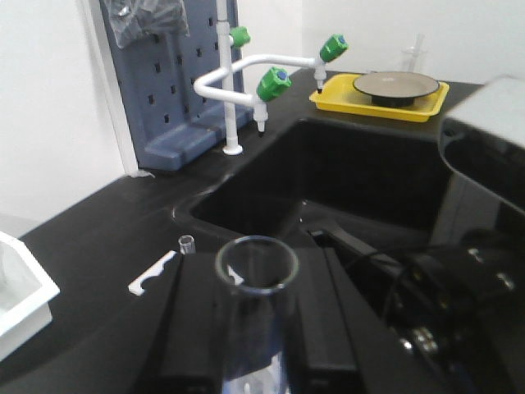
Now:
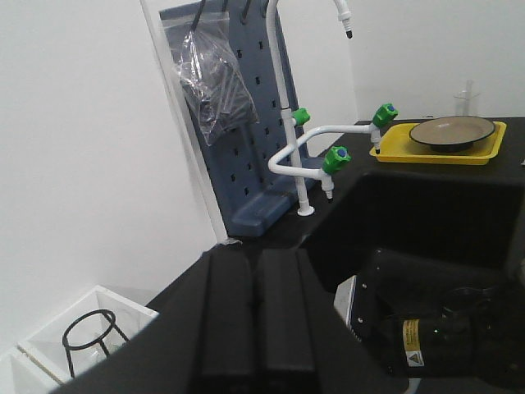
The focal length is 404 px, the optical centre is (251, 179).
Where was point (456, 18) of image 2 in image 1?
out of view
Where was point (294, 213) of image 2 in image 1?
[219, 151]
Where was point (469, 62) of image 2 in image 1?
[423, 16]
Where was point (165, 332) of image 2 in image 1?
on the gripper
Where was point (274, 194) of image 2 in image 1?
[199, 127]
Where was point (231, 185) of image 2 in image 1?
[148, 108]
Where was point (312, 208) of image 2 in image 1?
[240, 148]
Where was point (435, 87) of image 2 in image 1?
[384, 39]
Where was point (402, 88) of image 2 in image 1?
[351, 35]
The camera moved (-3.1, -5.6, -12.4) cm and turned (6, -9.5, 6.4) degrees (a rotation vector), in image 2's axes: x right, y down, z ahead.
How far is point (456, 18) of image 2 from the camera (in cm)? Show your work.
Match in image 1: out of view, so can't triangulate
Estimated depth ≈ 122.0 cm
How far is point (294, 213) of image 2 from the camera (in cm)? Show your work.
Match in image 1: (219, 151)
Lens distortion: small
Corrected for the turn = (219, 151) rotated by (-6, 9.5, -6.4) degrees = (286, 193)
Disparity in y = 193 − 213 = -20 px
Pixels from centre = 193 − 179 = 14 px
Depth = (focal length × move down − pixels from centre × move ahead) ÷ disparity = (404 × (-5.6) − 14 × (-12.4)) ÷ (-20) = (-2262.4 − (-173.6)) ÷ (-20) = -2088.8 ÷ (-20) = 104.4 cm
